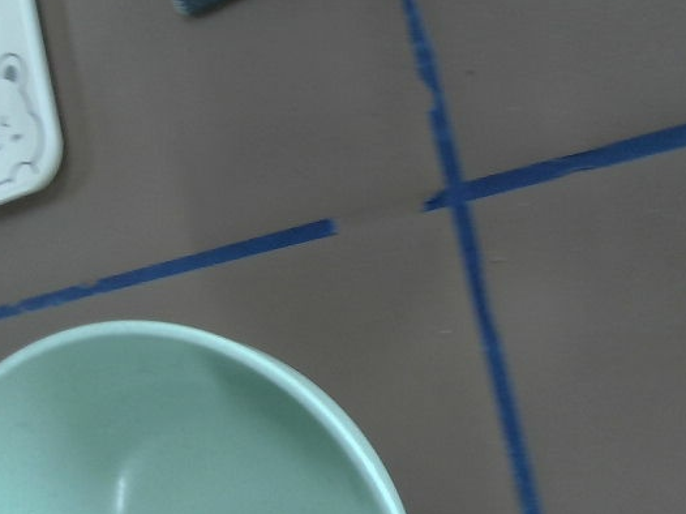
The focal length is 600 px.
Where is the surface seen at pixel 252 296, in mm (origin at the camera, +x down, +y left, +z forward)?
(24, 55, 367)

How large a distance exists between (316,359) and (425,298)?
77 mm

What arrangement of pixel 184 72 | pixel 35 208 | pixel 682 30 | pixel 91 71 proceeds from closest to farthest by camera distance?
1. pixel 682 30
2. pixel 184 72
3. pixel 91 71
4. pixel 35 208

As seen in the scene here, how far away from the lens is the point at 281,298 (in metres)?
0.358

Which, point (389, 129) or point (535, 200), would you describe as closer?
point (535, 200)

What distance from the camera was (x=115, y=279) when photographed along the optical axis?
1.355 feet

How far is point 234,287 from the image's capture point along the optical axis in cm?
37.2

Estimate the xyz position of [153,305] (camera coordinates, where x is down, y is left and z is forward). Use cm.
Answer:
(3.2, 12.4, 40.0)

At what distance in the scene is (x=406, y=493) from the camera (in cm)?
33.0

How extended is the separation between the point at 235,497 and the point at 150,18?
1.033 ft

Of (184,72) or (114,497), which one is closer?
(114,497)

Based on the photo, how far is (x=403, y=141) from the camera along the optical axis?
0.320m

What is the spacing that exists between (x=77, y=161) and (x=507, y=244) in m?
0.298

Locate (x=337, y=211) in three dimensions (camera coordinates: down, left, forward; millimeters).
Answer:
(-25, 3, 340)

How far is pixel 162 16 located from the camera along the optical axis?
385mm

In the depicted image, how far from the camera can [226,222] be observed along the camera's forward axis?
0.372 m

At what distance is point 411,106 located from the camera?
31.7 centimetres

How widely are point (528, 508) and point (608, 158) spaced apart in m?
0.177

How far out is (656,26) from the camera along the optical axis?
0.875 feet

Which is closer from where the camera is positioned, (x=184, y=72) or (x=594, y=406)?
(x=594, y=406)

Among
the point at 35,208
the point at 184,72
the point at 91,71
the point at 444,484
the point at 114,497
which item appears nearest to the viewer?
the point at 114,497

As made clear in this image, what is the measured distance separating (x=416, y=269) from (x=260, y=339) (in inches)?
4.29

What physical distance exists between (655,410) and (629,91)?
148 millimetres
